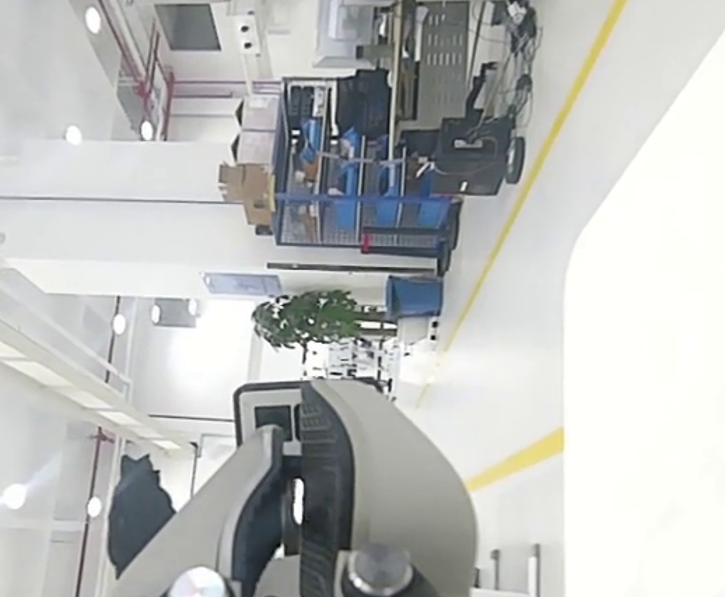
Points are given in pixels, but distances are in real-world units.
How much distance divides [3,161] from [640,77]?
5498 mm

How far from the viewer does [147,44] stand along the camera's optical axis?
24.638ft

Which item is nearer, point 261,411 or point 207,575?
point 207,575

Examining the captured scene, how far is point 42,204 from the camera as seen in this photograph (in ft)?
18.711

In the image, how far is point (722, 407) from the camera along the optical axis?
1.184 ft

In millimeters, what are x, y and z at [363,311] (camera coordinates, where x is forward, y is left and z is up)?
(6053, 40, -195)

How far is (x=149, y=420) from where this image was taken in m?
7.391

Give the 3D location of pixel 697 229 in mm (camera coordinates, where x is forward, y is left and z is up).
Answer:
(427, -201, 34)

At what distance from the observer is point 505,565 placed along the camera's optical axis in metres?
3.099

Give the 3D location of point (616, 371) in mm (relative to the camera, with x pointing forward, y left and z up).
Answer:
(513, -195, -64)

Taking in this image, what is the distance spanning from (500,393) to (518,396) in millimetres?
361

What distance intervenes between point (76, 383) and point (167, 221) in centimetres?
221.1

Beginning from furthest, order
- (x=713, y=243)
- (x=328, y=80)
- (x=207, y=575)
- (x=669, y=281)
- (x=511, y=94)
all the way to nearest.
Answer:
(x=328, y=80), (x=511, y=94), (x=669, y=281), (x=713, y=243), (x=207, y=575)

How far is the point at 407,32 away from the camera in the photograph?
4168 millimetres

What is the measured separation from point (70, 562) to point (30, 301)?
313.7cm

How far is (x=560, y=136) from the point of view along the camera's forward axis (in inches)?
123.06

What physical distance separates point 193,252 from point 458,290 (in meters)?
2.355

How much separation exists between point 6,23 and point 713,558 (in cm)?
753.0

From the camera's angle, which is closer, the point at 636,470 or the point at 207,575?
the point at 207,575

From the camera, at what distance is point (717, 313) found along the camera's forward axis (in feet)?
1.272

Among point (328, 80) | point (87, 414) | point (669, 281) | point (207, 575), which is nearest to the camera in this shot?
point (207, 575)

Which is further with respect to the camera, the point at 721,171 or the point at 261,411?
the point at 721,171

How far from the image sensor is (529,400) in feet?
10.146
